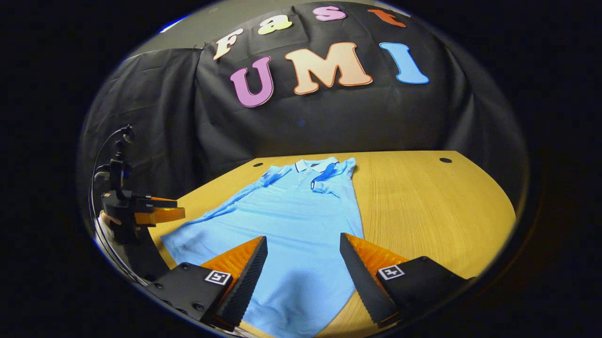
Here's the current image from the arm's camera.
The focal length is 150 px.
What is the distance between the camera and the surface at (227, 190)? 19.6 inches
Camera distance of the surface at (281, 164)? 27.0 inches
How far from the camera would you say the surface at (330, 126) is? 26.1 inches
Which one's further back, the surface at (246, 111) or the surface at (381, 253)? the surface at (246, 111)
Judge whether the surface at (358, 259) lies more than 6 inches away from the camera. Write 1 for yes and 0 for no. 0
What's the z-distance of the surface at (298, 142) from the camera? 29.9 inches
